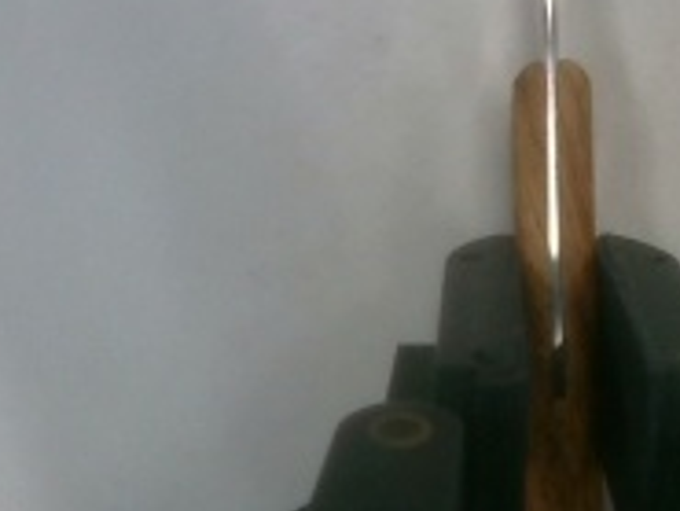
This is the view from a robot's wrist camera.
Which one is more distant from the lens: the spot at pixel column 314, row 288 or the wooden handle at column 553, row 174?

the spot at pixel column 314, row 288

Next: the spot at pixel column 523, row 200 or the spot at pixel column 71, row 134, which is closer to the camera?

the spot at pixel column 523, row 200

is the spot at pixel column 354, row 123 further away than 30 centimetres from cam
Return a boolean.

false

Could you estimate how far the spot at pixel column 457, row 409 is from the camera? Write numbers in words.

seven centimetres

